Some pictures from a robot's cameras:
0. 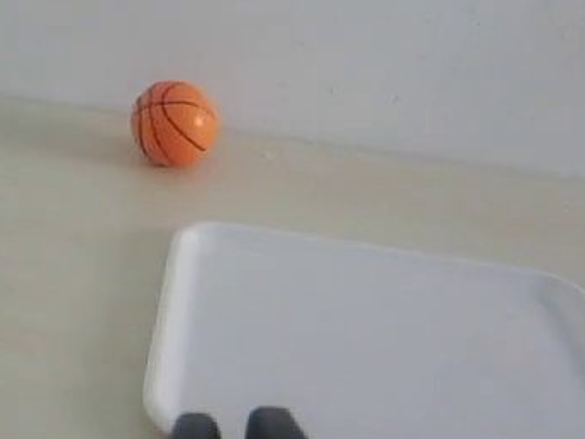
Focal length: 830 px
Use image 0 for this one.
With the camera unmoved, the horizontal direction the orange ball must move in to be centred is right.
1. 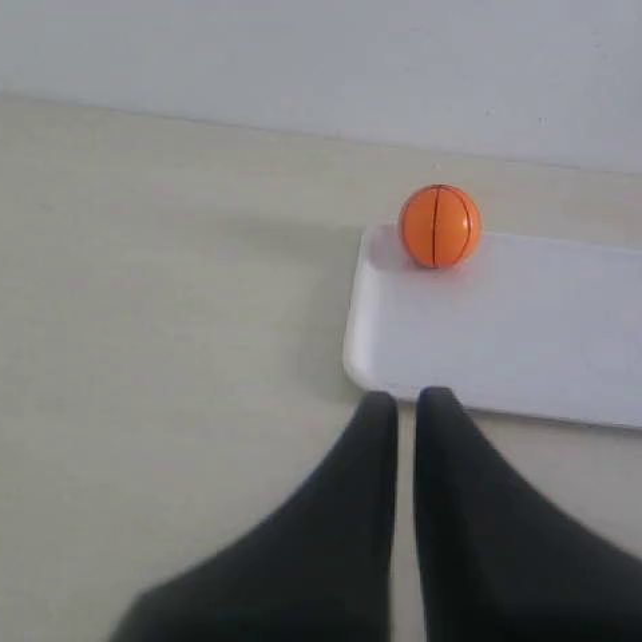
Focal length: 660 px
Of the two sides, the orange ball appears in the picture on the right.
